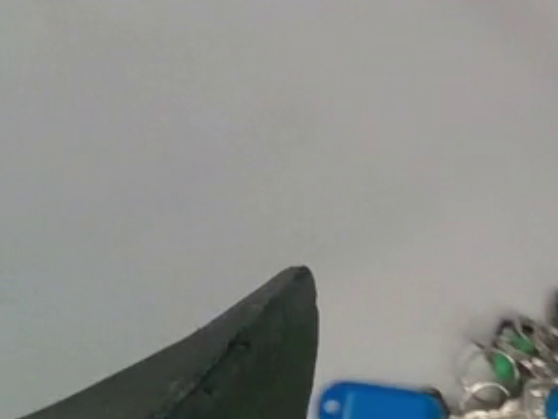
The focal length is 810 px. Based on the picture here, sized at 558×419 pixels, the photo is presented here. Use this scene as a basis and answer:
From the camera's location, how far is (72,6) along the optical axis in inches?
15.97

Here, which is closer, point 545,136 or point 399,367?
point 399,367

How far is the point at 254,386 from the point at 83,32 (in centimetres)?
31.7

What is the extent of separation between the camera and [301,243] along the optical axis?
354mm

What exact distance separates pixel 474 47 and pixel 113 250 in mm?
193

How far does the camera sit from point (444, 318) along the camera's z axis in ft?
1.109

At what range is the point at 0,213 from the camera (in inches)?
14.29

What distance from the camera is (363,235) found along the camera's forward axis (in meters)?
0.355

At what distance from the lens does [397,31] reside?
1.316 ft

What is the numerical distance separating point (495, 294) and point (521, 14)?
15.6cm

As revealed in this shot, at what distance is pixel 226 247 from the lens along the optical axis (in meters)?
0.354

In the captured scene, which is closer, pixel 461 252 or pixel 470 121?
pixel 461 252

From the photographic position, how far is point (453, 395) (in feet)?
1.066

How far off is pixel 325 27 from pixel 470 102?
8.0 cm

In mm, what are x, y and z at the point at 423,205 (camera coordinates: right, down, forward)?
(65, -2, 360)

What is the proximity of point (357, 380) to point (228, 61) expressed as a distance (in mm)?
161

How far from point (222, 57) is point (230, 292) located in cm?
11.5

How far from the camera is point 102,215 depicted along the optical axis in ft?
1.186

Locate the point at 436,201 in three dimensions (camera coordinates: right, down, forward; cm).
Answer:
(7.1, -0.3, 36.2)

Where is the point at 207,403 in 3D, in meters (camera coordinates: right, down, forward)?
(-0.007, 0.022, 0.096)
